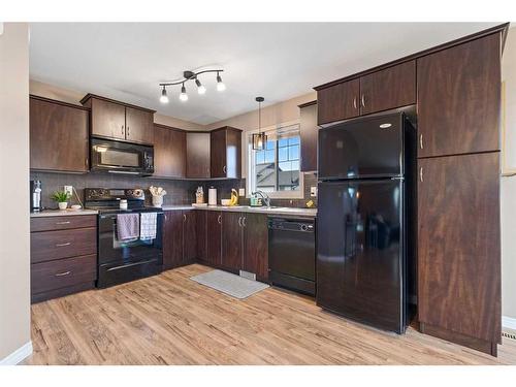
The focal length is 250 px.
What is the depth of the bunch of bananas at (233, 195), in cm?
407.4
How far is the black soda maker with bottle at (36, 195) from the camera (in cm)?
268.8
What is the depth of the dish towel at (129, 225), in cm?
304.9
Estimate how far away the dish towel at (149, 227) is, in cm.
322.9
